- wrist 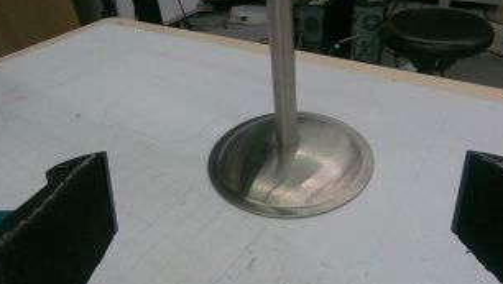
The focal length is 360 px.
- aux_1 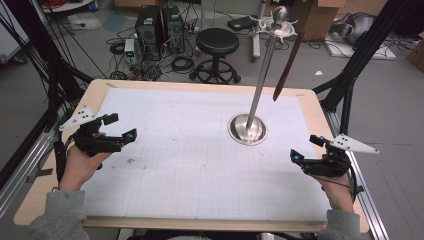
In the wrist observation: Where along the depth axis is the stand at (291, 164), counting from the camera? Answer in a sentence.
The camera is separated from the stand at (291, 164) by 31.4 cm.
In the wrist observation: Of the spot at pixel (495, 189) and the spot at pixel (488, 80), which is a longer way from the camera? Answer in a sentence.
Of the pair the spot at pixel (495, 189) and the spot at pixel (488, 80), the one farther out is the spot at pixel (488, 80).
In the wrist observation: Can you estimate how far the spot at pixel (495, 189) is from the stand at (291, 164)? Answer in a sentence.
The distance from the stand at (291, 164) to the spot at pixel (495, 189) is 23.6 cm.
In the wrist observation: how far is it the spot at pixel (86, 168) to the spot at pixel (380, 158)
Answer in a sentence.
The actual distance between the spot at pixel (86, 168) and the spot at pixel (380, 158) is close to 28.1 cm.
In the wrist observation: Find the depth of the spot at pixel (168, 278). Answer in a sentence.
As far as I can tell, the spot at pixel (168, 278) is 23.7 cm from the camera.
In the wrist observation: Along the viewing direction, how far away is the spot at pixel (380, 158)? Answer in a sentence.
In camera coordinates, the spot at pixel (380, 158) has a depth of 31.6 cm.
